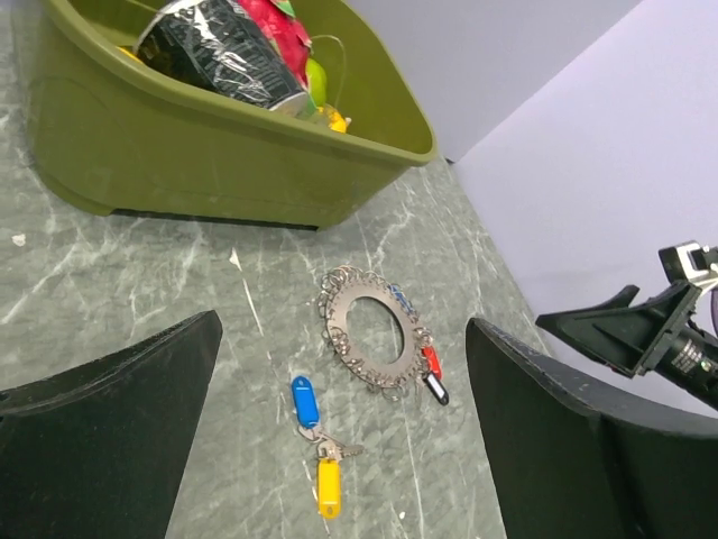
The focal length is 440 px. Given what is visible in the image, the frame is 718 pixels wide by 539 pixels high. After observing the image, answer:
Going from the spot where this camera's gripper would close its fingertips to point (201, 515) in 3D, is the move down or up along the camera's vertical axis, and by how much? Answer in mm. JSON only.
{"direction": "down", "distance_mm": 153}

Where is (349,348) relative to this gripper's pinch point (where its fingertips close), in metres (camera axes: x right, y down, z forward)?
(-0.003, 0.065, 0.330)

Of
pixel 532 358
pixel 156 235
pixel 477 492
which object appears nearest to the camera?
pixel 532 358

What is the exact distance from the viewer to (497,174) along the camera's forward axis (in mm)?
937

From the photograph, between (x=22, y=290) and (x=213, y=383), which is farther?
(x=213, y=383)

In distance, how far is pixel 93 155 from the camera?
1.035ft

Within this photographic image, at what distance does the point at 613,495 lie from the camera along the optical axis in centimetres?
6.3

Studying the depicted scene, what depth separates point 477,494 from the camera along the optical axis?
0.488 m

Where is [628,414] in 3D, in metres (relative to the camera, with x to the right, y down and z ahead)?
(0.045, 0.023, 0.071)

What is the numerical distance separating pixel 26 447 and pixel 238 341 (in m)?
0.341

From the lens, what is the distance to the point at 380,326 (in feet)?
1.754

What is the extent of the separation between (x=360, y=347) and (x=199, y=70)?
31.5 cm

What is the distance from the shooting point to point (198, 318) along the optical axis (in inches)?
5.35

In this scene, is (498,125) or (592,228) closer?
(592,228)

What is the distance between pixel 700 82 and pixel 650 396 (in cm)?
52.2

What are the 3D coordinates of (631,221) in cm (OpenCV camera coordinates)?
(48.1, -8.9, 76.5)

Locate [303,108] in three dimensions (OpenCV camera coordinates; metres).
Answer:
(-0.047, -0.142, 0.379)

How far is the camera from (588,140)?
81.1cm

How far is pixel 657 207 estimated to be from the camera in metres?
0.737

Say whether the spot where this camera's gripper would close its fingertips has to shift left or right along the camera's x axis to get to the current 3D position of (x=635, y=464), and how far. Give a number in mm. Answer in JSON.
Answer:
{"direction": "right", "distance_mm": 43}

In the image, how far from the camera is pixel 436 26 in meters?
0.660

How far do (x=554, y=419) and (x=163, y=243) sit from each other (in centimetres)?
39.1

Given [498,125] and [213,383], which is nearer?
[213,383]

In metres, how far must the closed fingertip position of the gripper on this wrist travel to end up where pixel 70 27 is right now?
0.234

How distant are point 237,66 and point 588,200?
71.1cm

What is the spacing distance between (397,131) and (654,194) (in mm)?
502

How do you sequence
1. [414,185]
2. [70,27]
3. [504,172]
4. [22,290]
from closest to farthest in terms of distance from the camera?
1. [70,27]
2. [22,290]
3. [414,185]
4. [504,172]
